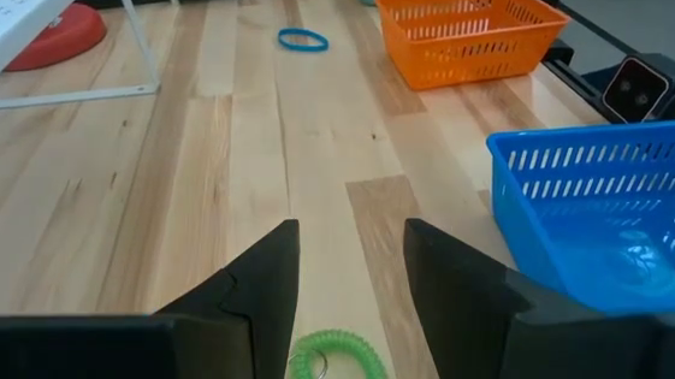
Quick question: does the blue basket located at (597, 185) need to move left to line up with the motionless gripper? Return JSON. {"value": true}
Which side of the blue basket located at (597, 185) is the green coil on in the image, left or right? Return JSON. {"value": "left"}
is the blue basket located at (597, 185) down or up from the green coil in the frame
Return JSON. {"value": "up"}
